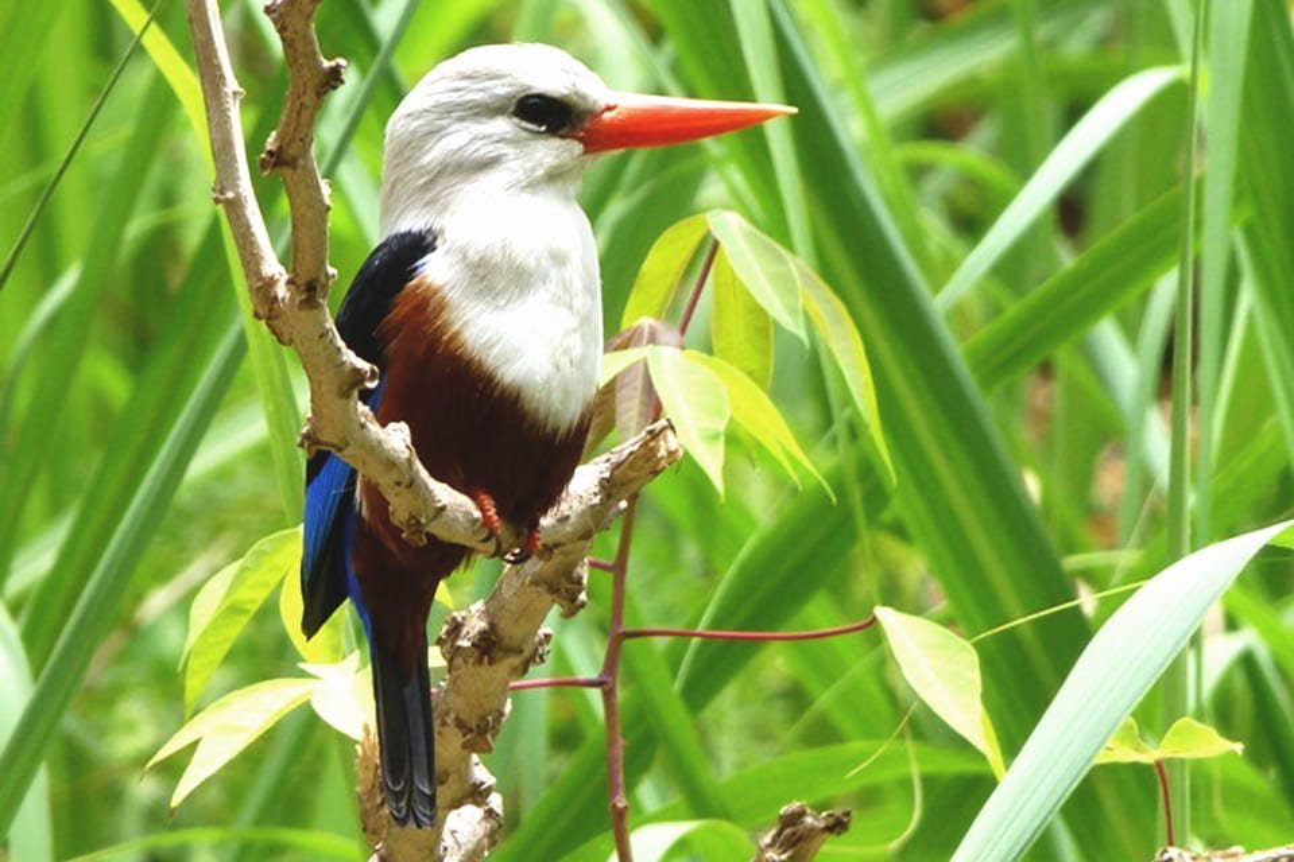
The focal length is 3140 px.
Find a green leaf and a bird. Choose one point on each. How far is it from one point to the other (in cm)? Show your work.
Green leaf: at (790, 305), depth ~ 61.4 cm
Bird: at (473, 345), depth ~ 62.5 cm
Gap across the image ~ 6.3 cm
Depth gap = 62.5 - 61.4 = 1.1 cm
Total distance = sqrt(gap across the image**2 + depth gap**2) = sqrt(6.3**2 + 1.1**2) = 6.4 cm
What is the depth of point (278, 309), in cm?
50.3
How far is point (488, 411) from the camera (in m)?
0.625
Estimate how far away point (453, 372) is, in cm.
62.6
